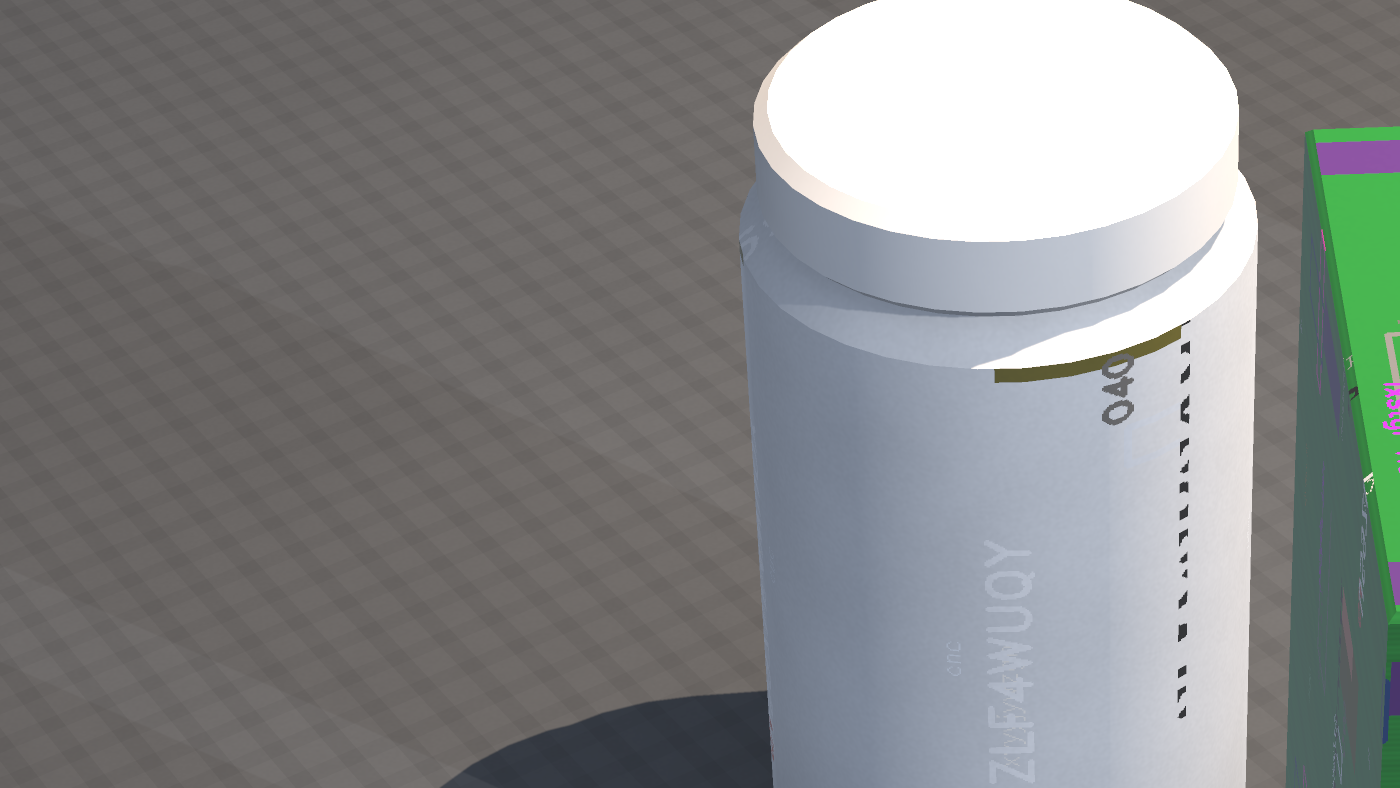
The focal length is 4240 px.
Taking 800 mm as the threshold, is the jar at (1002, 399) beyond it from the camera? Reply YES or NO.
NO

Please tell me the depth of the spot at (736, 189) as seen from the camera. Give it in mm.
approx. 794 mm

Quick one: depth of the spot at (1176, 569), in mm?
approx. 582 mm

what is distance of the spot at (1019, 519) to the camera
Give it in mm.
approx. 567 mm

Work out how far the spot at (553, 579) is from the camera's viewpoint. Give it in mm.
approx. 700 mm

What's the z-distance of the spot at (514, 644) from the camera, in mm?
approx. 687 mm

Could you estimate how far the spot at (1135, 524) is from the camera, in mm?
approx. 572 mm

